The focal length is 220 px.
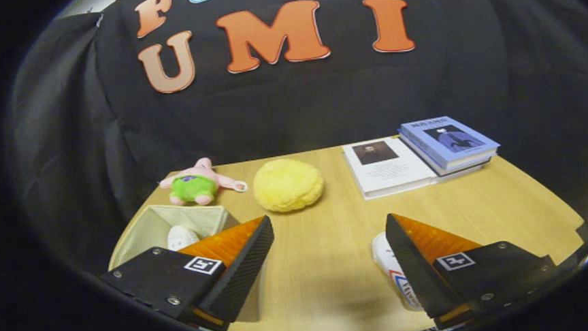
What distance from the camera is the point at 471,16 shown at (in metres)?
0.47

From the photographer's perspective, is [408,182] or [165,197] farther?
[165,197]

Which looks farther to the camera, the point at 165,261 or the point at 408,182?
the point at 408,182

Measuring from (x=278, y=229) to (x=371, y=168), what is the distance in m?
0.29

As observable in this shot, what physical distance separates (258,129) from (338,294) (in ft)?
2.27

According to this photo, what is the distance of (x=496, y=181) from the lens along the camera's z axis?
39.3 centimetres

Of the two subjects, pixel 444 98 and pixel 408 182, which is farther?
pixel 444 98

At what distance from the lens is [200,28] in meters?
0.62

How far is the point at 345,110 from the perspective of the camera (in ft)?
2.52

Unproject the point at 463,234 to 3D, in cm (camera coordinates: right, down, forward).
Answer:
(30.6, 16.3, 31.2)

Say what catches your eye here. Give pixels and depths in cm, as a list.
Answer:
- white book [386, 165]: 55.5 cm
- wooden table [322, 270]: 34.7 cm
- yellow fluffy ball [288, 184]: 46.8 cm
- beige fabric storage box [158, 221]: 36.8 cm

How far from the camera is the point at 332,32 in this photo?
2.007 ft

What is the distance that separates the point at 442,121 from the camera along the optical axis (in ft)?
1.96

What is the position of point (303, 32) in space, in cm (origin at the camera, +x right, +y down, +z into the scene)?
(1.3, -50.4, 61.9)

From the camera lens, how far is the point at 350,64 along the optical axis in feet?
2.20

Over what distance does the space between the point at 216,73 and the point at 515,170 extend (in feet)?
3.42

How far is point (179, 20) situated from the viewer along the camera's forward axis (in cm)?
59.1

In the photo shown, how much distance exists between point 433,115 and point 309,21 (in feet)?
2.07
